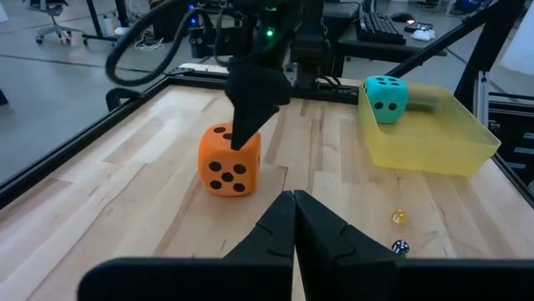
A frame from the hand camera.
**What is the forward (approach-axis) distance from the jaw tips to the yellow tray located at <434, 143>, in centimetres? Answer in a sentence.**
Moving straight along its axis, the tool tip reaches the level of the yellow tray located at <434, 143> after 30.0 centimeters.

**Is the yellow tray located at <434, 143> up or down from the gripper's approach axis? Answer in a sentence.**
In the end effector's frame, the vertical direction toward the yellow tray located at <434, 143> is down.

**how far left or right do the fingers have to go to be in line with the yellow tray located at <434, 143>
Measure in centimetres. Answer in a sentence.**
The lateral offset of the yellow tray located at <434, 143> from the gripper fingertips is 24.4 centimeters right.

